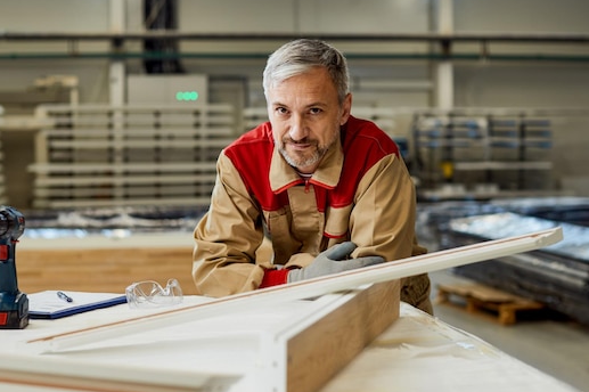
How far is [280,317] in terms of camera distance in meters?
2.01

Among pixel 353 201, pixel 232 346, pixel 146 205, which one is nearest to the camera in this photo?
pixel 232 346

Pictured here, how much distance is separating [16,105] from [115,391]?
12.9 m

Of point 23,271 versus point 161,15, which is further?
point 161,15

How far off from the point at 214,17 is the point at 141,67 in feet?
5.23

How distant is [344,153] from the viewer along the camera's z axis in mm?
2802

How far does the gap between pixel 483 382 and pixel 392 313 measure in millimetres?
515

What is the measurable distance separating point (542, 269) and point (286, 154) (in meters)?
4.25

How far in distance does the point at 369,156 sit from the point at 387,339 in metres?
0.95

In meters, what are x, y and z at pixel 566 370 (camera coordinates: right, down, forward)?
(1.80, 1.15, 5.11)

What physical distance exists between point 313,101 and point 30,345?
49.8 inches

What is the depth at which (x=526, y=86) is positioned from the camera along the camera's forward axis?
14.5m

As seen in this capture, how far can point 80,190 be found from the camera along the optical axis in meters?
12.1

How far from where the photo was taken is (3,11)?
1342 centimetres

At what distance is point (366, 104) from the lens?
13995 millimetres

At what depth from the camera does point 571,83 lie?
48.0 feet

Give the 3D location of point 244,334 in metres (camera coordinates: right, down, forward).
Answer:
(-0.12, 0.32, 1.79)

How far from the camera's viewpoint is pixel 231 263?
268cm

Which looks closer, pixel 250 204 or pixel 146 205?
pixel 250 204

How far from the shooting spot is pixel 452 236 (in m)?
8.27

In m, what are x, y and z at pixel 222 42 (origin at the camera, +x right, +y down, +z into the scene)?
(-1.30, -2.77, 13.90)

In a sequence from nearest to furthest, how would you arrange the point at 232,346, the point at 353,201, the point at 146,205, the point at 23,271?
the point at 232,346
the point at 353,201
the point at 23,271
the point at 146,205
